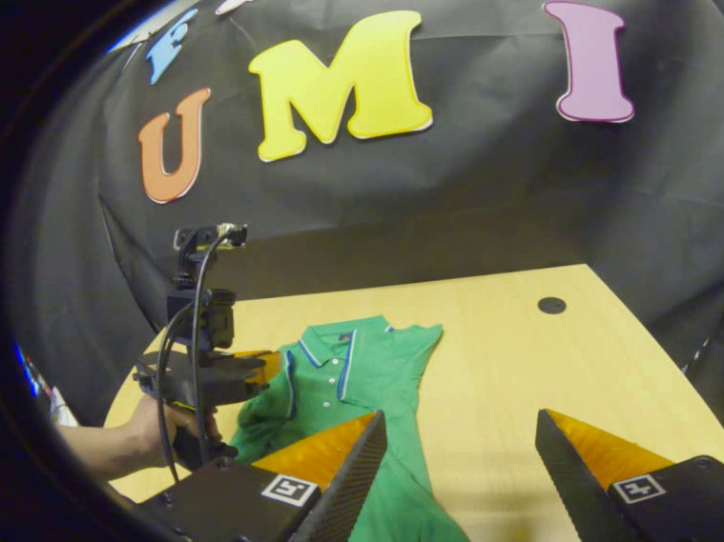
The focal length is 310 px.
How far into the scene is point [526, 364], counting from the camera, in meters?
0.371 m
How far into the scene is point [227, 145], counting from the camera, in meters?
0.566 m
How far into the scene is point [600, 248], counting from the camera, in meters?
0.500 m
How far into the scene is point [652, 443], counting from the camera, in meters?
0.172 m
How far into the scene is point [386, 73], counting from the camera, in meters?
0.428 m
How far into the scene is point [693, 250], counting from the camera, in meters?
0.338 m
